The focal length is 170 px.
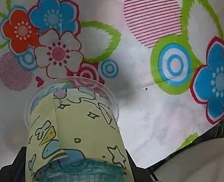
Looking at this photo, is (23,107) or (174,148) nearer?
(23,107)

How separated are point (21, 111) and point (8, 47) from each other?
0.207 ft

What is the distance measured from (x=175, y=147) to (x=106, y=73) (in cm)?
11.9

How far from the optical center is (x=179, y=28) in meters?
0.145

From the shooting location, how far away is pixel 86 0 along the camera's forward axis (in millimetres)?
128

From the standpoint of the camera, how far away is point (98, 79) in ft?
0.487

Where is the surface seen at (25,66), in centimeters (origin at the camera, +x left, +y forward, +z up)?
(7.5, 13.5, 2.4)

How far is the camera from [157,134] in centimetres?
17.3

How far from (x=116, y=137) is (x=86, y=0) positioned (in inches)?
4.36

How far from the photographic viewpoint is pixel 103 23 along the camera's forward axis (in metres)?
0.136

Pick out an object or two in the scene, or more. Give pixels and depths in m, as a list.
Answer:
- cup (74,148): 0.072 m
- flowered tablecloth (153,113): 0.165 m

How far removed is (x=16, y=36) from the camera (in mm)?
126

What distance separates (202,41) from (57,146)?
16.3cm

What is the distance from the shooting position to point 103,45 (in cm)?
14.1

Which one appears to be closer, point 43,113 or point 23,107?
point 43,113

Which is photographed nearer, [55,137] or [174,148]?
[55,137]

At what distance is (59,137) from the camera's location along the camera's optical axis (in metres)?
0.075

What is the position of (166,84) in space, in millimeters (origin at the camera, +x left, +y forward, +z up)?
(-54, 159, 7)
